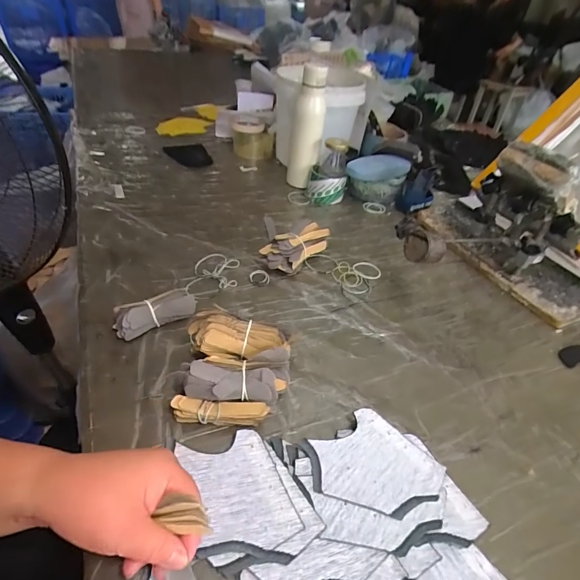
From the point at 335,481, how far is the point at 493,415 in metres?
0.23

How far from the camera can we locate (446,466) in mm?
381

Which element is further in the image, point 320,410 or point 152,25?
point 152,25

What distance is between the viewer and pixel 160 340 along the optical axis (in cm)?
46.3

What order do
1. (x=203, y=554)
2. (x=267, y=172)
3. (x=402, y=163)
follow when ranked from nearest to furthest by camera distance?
(x=203, y=554), (x=402, y=163), (x=267, y=172)

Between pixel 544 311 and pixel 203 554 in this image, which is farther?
pixel 544 311

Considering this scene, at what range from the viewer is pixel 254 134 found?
89.5 cm

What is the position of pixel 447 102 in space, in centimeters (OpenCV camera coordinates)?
(80.5, -96.2, 186.1)

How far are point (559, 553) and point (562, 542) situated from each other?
0.01 m

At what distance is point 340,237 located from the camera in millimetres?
722

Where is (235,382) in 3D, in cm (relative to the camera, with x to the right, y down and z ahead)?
(-5.8, 9.7, 38.1)

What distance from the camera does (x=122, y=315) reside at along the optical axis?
0.44m

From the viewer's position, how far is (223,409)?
383 millimetres

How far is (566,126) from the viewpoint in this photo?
66.6 cm

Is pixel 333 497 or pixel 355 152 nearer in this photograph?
pixel 333 497

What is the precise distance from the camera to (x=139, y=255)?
58.1cm

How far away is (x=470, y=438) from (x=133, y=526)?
34.9 cm

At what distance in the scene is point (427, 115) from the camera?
129.1 centimetres

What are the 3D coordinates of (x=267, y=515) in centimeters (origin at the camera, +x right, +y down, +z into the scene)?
(-1.9, 19.7, 31.7)

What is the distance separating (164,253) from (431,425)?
1.514 feet

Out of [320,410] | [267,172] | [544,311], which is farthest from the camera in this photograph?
[267,172]

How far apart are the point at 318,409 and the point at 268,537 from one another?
0.14 m

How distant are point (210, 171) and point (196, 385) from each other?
1.986ft
